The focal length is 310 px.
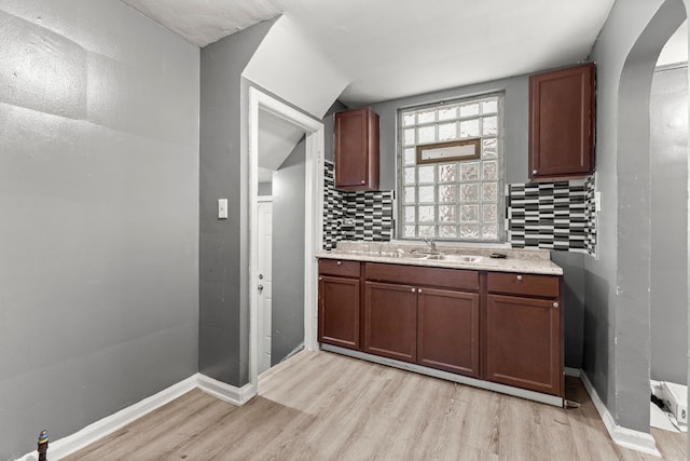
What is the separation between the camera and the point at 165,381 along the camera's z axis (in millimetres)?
2016

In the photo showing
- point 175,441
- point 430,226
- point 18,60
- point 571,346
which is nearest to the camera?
point 18,60

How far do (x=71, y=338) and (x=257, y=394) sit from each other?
3.73ft

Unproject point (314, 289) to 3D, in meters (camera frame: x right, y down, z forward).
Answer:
(-0.29, 0.57, 2.92)

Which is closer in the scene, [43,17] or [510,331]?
[43,17]

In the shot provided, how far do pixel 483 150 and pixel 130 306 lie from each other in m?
3.03

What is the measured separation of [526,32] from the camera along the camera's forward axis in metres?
2.08

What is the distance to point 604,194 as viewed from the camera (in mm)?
1908

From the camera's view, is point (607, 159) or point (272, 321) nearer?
point (607, 159)

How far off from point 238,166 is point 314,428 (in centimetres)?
169

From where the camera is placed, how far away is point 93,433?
1.63 metres

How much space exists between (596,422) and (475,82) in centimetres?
270

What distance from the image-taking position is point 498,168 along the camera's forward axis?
280 centimetres

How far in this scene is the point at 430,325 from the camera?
2.36m

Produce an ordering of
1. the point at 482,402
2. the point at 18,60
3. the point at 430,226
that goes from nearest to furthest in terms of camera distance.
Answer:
the point at 18,60, the point at 482,402, the point at 430,226

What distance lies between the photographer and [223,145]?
212 centimetres

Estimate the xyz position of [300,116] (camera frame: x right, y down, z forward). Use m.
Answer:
(-0.38, -0.98, 2.62)

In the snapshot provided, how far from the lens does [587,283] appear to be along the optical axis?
2322mm

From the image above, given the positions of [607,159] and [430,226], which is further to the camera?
[430,226]

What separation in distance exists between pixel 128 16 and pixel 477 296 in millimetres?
2849

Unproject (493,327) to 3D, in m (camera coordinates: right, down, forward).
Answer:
(1.04, 0.68, 2.14)

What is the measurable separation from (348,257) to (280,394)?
1.17 meters

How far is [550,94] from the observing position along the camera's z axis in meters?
2.21
